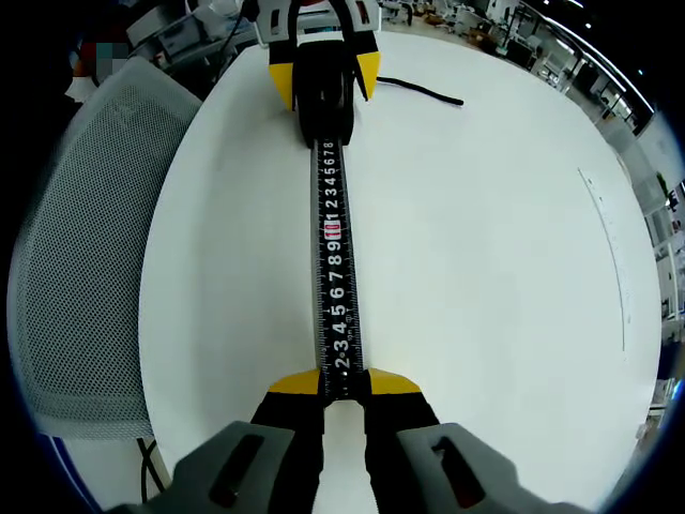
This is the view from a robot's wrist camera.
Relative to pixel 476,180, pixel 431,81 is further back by 5.3 cm.
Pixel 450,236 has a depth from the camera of 15.2 cm.
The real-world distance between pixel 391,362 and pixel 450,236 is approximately 9.7 cm.
